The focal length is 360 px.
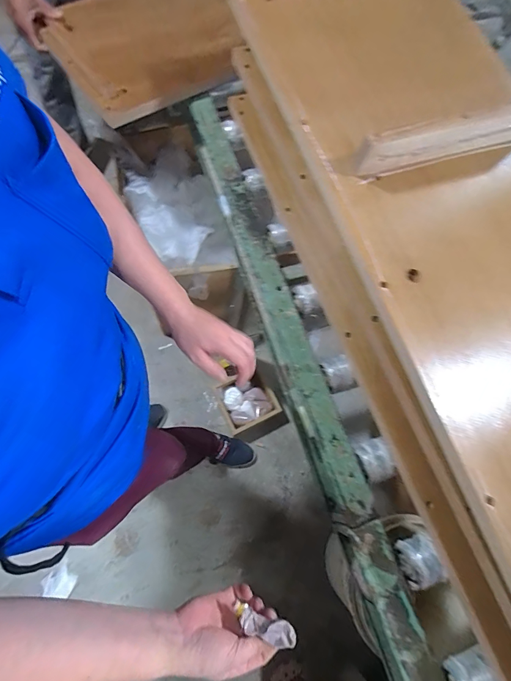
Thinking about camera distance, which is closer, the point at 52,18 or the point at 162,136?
the point at 52,18

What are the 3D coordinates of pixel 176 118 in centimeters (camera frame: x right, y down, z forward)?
(-28.0, -78.7, 125.8)

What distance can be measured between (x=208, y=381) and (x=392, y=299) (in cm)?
93.9

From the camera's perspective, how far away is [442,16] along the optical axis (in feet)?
2.077

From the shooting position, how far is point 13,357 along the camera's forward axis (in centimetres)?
22.1

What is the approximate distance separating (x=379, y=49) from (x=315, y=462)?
68.6cm

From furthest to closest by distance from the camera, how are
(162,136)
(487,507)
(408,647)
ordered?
(162,136) > (408,647) > (487,507)

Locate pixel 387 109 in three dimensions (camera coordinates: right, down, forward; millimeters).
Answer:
(196, -344, 530)

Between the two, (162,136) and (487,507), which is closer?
(487,507)

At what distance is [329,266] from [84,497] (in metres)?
0.501

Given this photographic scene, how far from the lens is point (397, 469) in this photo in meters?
0.545

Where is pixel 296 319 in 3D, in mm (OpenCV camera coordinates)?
(75, -38, 642)

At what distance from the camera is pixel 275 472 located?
1235 mm

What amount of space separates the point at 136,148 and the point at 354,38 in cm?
84.8

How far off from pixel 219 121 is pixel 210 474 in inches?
40.97

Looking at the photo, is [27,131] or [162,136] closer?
[27,131]

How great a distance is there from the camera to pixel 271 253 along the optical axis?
69.1 centimetres

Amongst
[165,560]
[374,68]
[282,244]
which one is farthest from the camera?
[165,560]

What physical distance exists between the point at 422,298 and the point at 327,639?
1050 millimetres

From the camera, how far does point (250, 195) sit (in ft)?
2.387

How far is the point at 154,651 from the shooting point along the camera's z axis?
346 millimetres

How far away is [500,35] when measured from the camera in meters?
1.255

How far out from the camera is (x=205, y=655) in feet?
1.179
